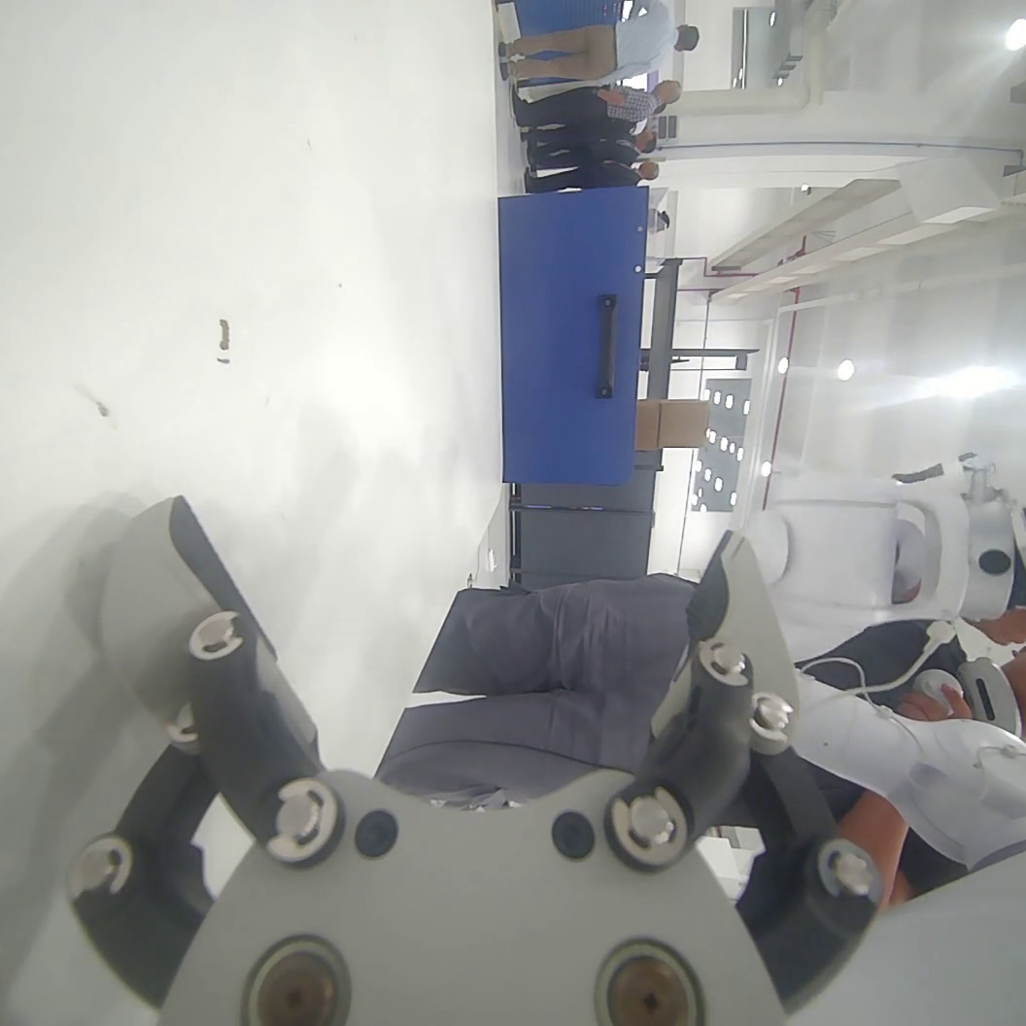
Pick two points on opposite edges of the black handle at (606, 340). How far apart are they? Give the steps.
Physical size ≈ 13.7 cm
Opposite edges: (604, 398), (608, 294)
Size in the image = √((608 - 604)² + (398 - 294)²) = 104 px
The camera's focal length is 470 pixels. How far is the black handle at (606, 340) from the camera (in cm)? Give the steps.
Distance from the camera = focal length · physical size / size in the image = 470 · 13.7 / 104 = 61.9 cm
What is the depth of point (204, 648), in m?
0.082
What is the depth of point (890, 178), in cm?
435.1
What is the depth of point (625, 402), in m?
0.670
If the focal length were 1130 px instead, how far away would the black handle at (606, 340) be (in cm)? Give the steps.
Distance from the camera = focal length · physical size / size in the image = 1130 · 13.7 / 104 = 148.9 cm
